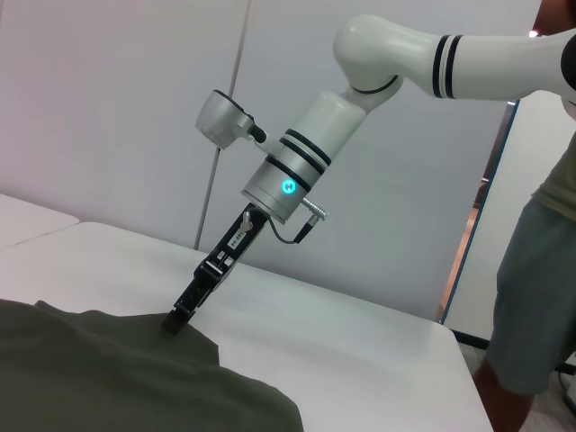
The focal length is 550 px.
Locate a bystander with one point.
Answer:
[540, 261]

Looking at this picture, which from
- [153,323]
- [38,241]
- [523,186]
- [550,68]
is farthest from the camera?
[523,186]

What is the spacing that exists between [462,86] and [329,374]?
303mm

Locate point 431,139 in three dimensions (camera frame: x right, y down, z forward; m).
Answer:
(0.210, -0.111, 0.774)

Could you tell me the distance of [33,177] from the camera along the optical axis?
87.3 centimetres

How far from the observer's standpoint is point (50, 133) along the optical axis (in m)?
0.85

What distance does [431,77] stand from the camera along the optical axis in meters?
0.46

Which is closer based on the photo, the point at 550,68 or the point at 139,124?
the point at 550,68

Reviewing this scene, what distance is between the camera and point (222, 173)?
0.83 metres

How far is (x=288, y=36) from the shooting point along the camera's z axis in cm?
77.3

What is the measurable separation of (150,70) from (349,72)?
1.354ft

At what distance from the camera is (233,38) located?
0.78 meters

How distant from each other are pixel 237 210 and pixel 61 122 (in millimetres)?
301

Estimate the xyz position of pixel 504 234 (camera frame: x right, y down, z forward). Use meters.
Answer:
(0.920, 0.064, 2.286)

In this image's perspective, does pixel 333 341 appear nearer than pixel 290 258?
Yes

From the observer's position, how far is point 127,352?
1.578ft

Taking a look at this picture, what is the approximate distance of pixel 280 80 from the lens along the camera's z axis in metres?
0.79

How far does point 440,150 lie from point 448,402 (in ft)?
1.17
